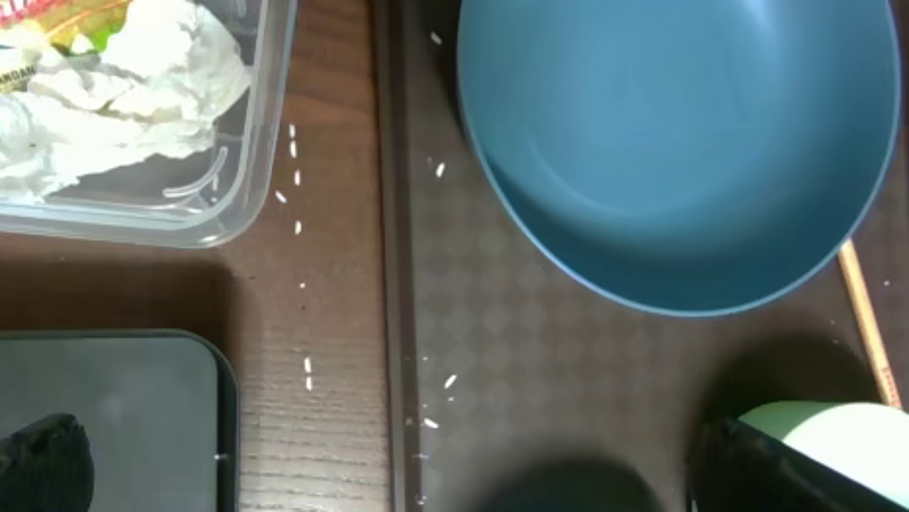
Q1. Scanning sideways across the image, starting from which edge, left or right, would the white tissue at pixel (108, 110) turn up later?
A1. right

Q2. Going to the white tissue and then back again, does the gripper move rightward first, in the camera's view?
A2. no

